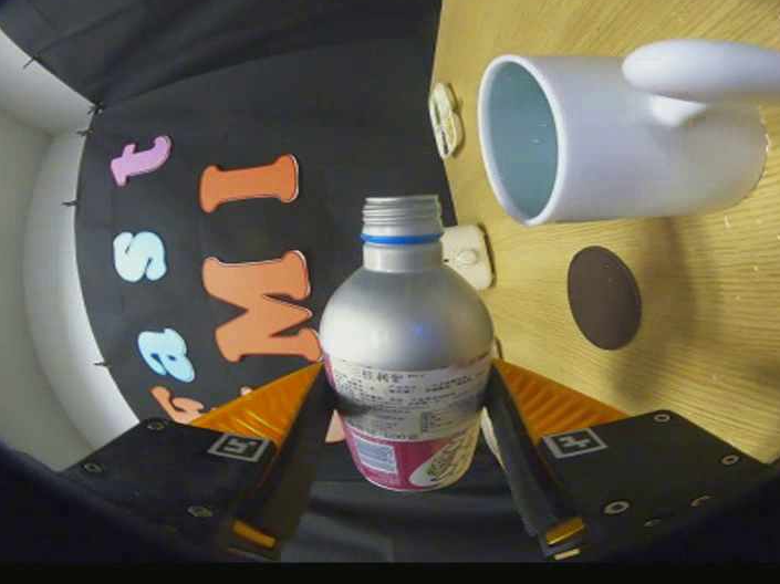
<question>Going by the picture, should the small square black-and-white marker near (571, 444) be shifted right or left to make it more off-centre?</question>
<answer>right</answer>
<question>If the image is turned a quarter turn counterclockwise, does the bottle near (404, 333) end up lower or higher than the small square black-and-white marker near (571, 444)?</question>
<answer>lower</answer>
<question>Moving the bottle near (404, 333) and the small square black-and-white marker near (571, 444) only sideways so that one eclipses the other as seen from the camera, which gets eclipsed, the bottle near (404, 333) or the small square black-and-white marker near (571, 444)?</question>
<answer>the bottle</answer>
